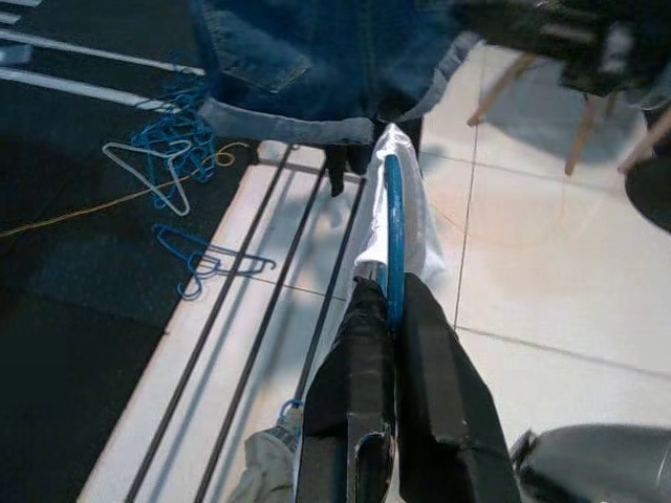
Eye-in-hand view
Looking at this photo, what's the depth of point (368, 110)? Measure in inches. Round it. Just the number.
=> 22
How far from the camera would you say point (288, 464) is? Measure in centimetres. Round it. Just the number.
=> 74
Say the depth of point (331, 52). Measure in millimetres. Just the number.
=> 483
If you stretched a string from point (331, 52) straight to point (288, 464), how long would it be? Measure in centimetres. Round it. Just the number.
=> 66
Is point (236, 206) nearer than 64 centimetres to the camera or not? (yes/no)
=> no
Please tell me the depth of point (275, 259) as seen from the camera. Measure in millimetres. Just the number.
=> 1078
